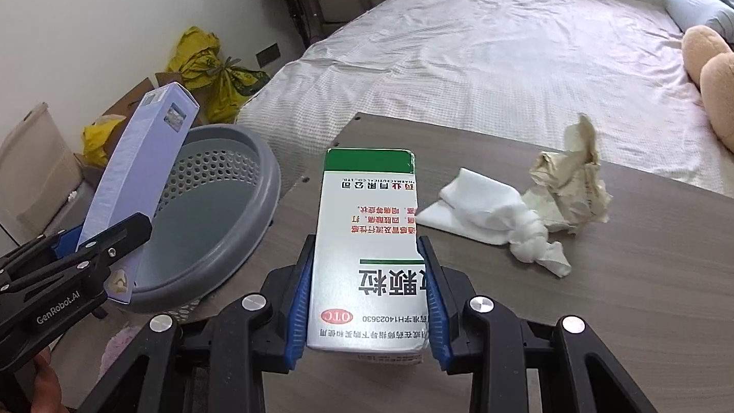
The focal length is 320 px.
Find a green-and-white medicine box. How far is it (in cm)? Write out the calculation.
Position in the image: (367, 232)
Edges: (315, 249), (418, 252)
Span in pixels = sqrt((418 - 315)^2 + (252 - 249)^2) = 103 px
Physical span: about 3.4 cm
Depth = focal length * physical span / span in pixels = 320 * 3.4 / 103 = 10.6 cm
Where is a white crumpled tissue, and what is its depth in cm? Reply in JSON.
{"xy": [490, 222], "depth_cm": 21.2}
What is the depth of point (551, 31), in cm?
69.7
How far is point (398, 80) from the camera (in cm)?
60.2
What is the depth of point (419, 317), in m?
0.088
